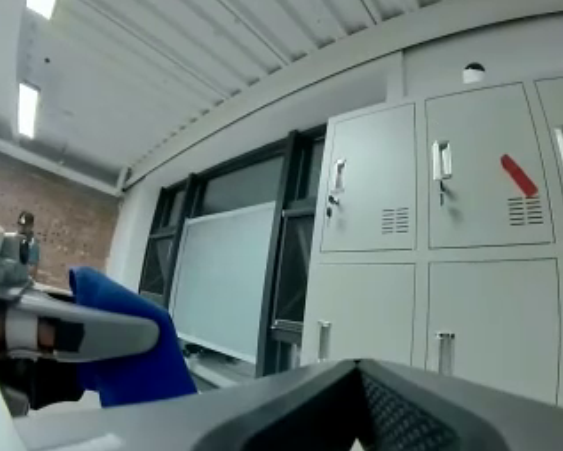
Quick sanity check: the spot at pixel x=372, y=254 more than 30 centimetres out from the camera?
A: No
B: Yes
B
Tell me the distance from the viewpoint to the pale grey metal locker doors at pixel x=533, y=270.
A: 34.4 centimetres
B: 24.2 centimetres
A
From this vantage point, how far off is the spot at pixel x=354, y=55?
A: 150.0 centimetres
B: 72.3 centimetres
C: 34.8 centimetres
A
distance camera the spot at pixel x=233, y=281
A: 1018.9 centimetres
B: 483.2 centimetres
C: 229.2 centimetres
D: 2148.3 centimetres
C
